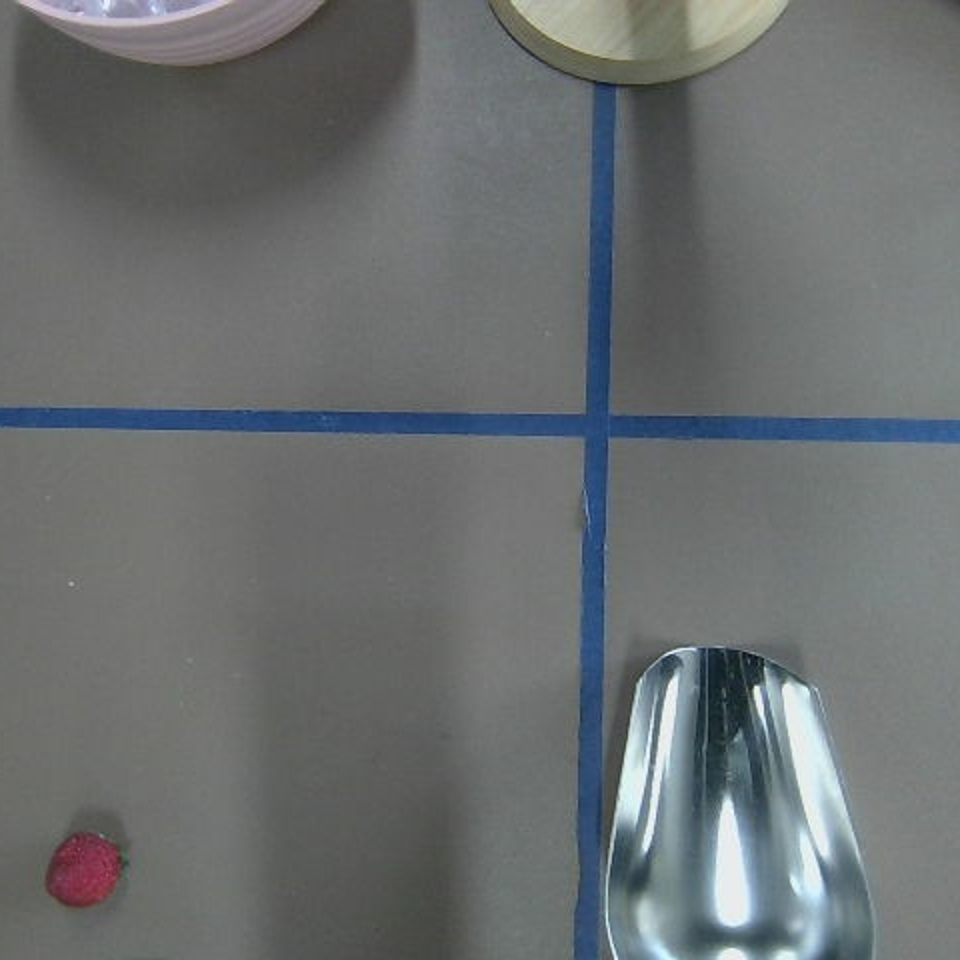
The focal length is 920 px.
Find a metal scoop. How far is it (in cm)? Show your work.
Position in the image: (735, 859)
Endpoints: (617, 804), (845, 804)
Apparent size = 845 − 617 = 228 px
True size ≈ 8.8 cm
Distance from the camera = focal length × true size ÷ apparent size = 920 × 8.8 ÷ 228 = 35.5 cm
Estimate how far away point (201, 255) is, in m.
0.443
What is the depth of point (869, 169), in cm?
40.0
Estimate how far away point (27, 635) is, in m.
0.438
